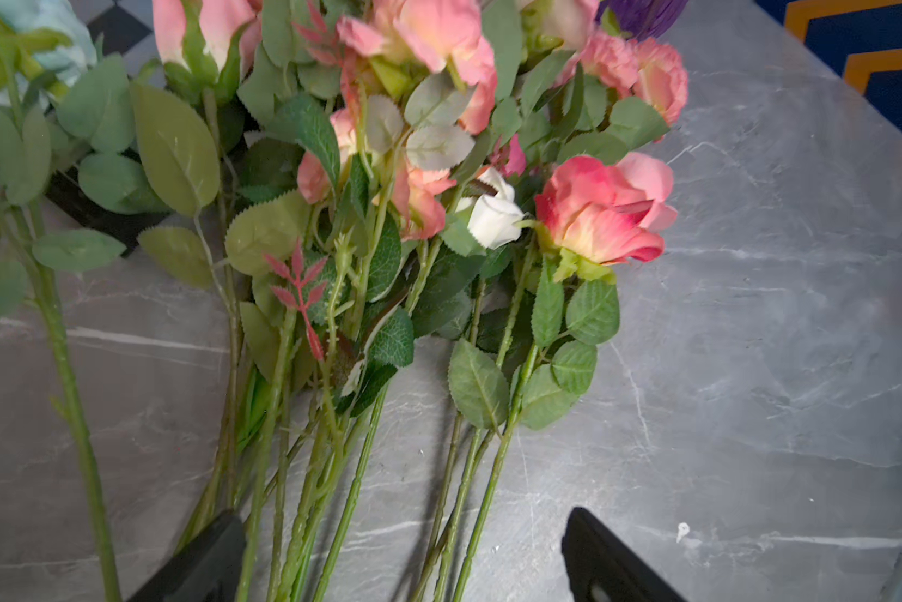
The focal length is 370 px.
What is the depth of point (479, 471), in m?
0.236
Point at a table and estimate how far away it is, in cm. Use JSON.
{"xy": [742, 396], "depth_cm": 27.4}
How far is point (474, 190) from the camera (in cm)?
22.1
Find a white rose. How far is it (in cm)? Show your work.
Pixel: (494, 219)
Endpoints: (490, 248), (505, 182)
Size in pixels = √((505 − 490)² + (248 − 182)²) = 68 px
Real size ≈ 3.9 cm
Depth = focal length × real size / size in pixels = 370 × 3.9 / 68 = 21.2 cm
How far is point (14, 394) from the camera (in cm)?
21.6
